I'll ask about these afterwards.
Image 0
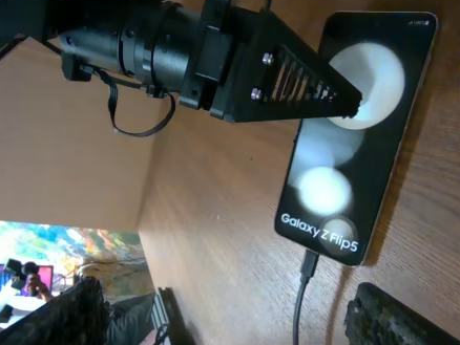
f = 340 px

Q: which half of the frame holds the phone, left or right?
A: Right
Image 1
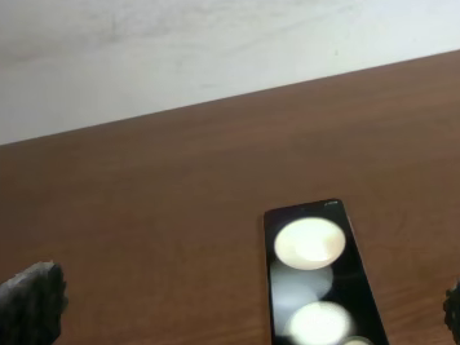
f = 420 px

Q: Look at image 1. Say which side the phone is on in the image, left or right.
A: Right
